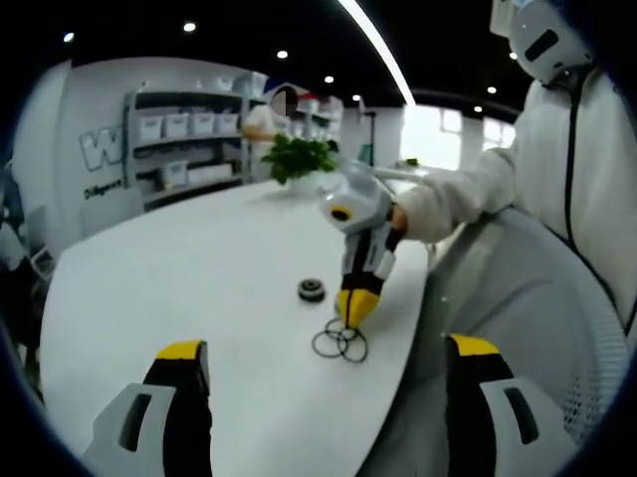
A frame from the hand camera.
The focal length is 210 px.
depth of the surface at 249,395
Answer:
16.6 cm
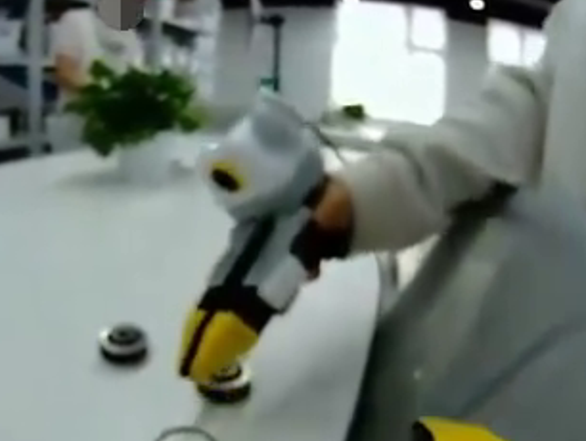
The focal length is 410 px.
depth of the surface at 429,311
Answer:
37.3 cm
